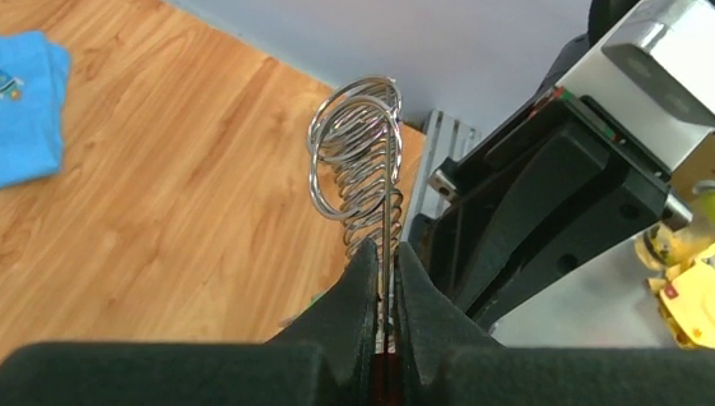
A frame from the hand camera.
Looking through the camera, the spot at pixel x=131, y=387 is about 0.034 m away.
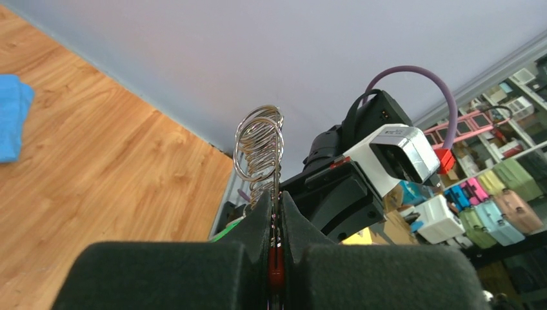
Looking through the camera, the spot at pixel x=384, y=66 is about 0.677 m away.
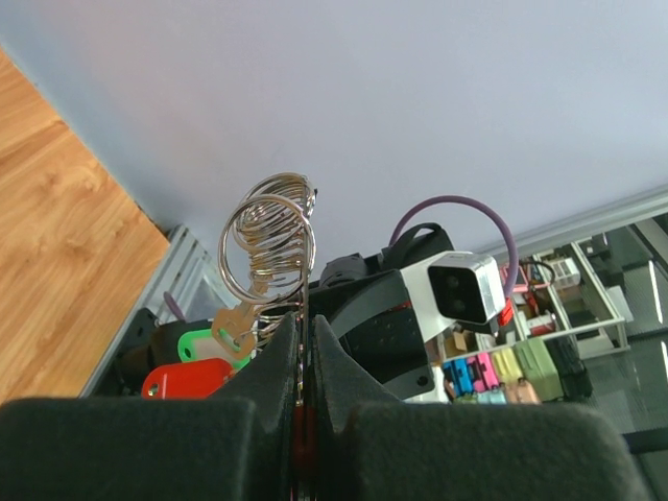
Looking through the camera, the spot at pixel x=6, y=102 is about 0.579 m away.
